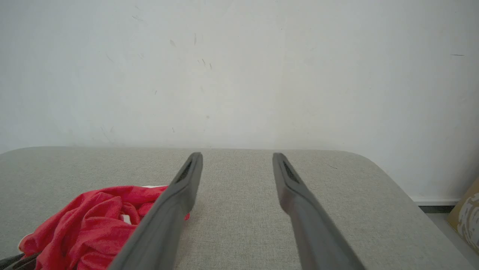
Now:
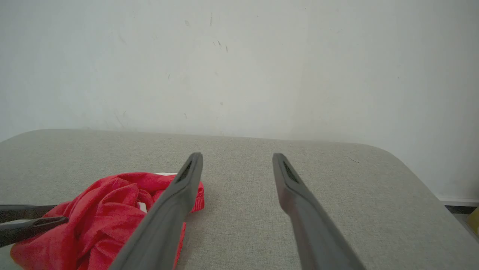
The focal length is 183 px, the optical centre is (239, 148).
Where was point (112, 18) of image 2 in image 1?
[99, 39]
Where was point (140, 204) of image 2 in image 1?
[123, 216]
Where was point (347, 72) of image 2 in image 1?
[323, 85]
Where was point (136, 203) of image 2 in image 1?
[120, 215]
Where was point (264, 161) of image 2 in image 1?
[248, 170]
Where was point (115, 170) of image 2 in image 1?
[102, 185]
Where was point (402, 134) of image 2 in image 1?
[378, 139]
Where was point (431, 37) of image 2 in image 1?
[396, 51]
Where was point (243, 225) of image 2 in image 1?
[227, 232]
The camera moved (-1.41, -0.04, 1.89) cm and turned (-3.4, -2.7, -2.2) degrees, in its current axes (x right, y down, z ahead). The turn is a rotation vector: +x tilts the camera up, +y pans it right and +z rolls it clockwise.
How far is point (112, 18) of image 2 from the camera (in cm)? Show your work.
Match in image 1: (99, 39)
Lens distortion: too large to triangulate
Depth by eye ≈ 47.6 cm
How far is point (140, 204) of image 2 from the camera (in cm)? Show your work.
Match in image 1: (123, 216)
Lens distortion: small
With the camera's turn undone = (123, 216) rotated by (3.4, 2.7, 2.2) degrees = (135, 198)
Shift in y = 198 - 204 = -6 px, too small to triangulate
Depth by eye ≈ 20.5 cm
